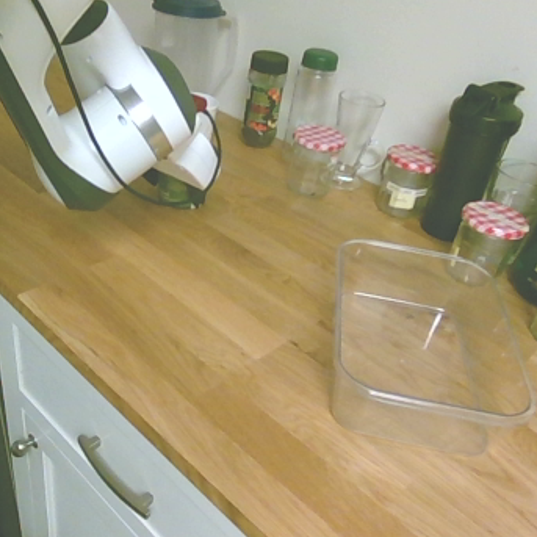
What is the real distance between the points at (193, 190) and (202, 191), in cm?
3.5
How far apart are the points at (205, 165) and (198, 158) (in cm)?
1.7
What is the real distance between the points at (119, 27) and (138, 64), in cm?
4.7
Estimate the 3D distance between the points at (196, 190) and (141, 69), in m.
0.219
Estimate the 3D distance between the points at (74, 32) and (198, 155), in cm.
20.7
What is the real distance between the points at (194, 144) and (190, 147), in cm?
1.2
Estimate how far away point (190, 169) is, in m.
0.745
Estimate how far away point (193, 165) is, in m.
0.744
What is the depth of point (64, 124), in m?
0.613
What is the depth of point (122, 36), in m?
0.625
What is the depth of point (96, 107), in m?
0.609
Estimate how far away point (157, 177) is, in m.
0.936
